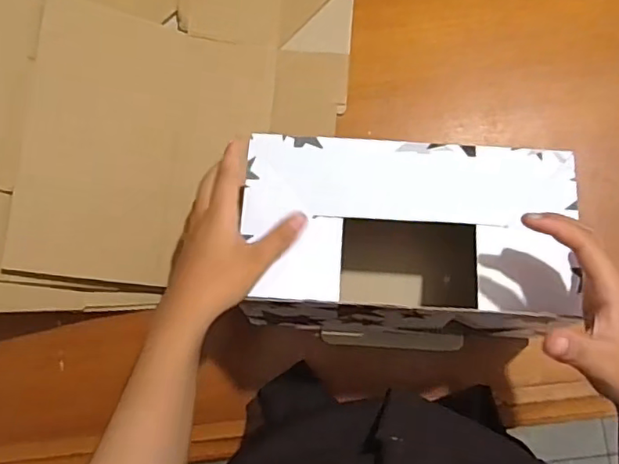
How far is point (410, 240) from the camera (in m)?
0.460
